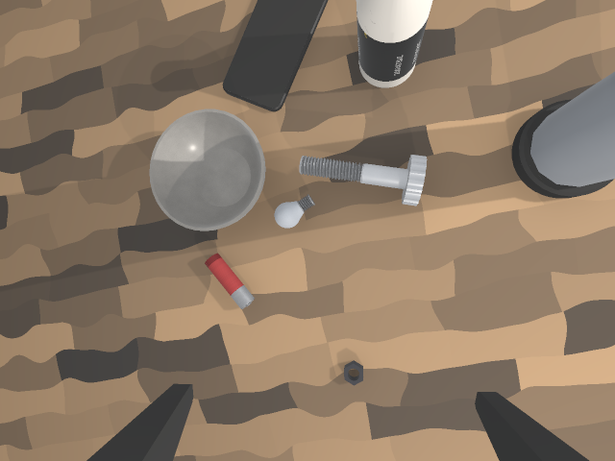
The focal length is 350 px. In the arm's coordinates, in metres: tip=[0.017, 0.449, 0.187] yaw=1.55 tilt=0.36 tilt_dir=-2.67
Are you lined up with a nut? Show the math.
Nut: at (354, 378)
Spot straight below the gripper: (357, 285)
Gap right in the picture ~ -0.001 m
Gap up in the picture ~ -0.095 m
Picture right, in the arm's axes = (cos(yaw), sin(yaw)) = (cos(1.55), sin(1.55)) = (0.021, 1.000)
Picture up, in the arm's axes = (-sin(yaw), cos(yaw)) = (-1.000, 0.021)
Move = gap right * picture right + gap up * picture up = -0.001 * (0.021, 1.000) + (-0.095) * (-1.000, 0.021) = (0.095, -0.003) m
New position = tip + move = (0.017, 0.449) + (0.095, -0.003) = (0.112, 0.446) m
Distance to move = sqrt(0.095**2 + (-0.003)**2) = 0.095 m
Lined up (within 0.02 m)? 0.095 >= 0.02, so no
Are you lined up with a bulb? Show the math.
Bulb: at (292, 211)
Spot straight below the gripper: (357, 285)
Gap right in the picture ~ -0.067 m
Gap up in the picture ~ 0.076 m
Picture right, in the arm's axes = (cos(yaw), sin(yaw)) = (cos(1.55), sin(1.55)) = (0.021, 1.000)
Picture up, in the arm's axes = (-sin(yaw), cos(yaw)) = (-1.000, 0.021)
Move = gap right * picture right + gap up * picture up = -0.067 * (0.021, 1.000) + 0.076 * (-1.000, 0.021) = (-0.077, -0.065) m
New position = tip + move = (0.017, 0.449) + (-0.077, -0.065) = (-0.060, 0.384) m
Distance to move = sqrt((-0.077)**2 + (-0.065)**2) = 0.101 m
Lined up (within 0.02 m)? 0.101 >= 0.02, so no
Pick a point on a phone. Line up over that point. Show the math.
Phone: at (272, 51)
Spot straight below the gripper: (357, 285)
Gap right in the picture ~ -0.097 m
Gap up in the picture ~ 0.252 m
Picture right, in the arm's axes = (cos(yaw), sin(yaw)) = (cos(1.55), sin(1.55)) = (0.021, 1.000)
Picture up, in the arm's axes = (-sin(yaw), cos(yaw)) = (-1.000, 0.021)
Move = gap right * picture right + gap up * picture up = -0.097 * (0.021, 1.000) + 0.252 * (-1.000, 0.021) = (-0.254, -0.092) m
New position = tip + move = (0.017, 0.449) + (-0.254, -0.092) = (-0.237, 0.357) m
Distance to move = sqrt((-0.254)**2 + (-0.092)**2) = 0.270 m
Lined up before moving (within 0.02 m)? 0.270 >= 0.02, so no
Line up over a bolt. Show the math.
Bolt: at (373, 174)
Spot straight below the gripper: (357, 285)
Gap right in the picture ~ 0.014 m
Gap up in the picture ~ 0.111 m
Picture right, in the arm's axes = (cos(yaw), sin(yaw)) = (cos(1.55), sin(1.55)) = (0.021, 1.000)
Picture up, in the arm's axes = (-sin(yaw), cos(yaw)) = (-1.000, 0.021)
Move = gap right * picture right + gap up * picture up = 0.014 * (0.021, 1.000) + 0.111 * (-1.000, 0.021) = (-0.111, 0.016) m
New position = tip + move = (0.017, 0.449) + (-0.111, 0.016) = (-0.094, 0.465) m
Distance to move = sqrt((-0.111)**2 + 0.016**2) = 0.112 m
Lined up before moving (within 0.02 m)? 0.112 >= 0.02, so no
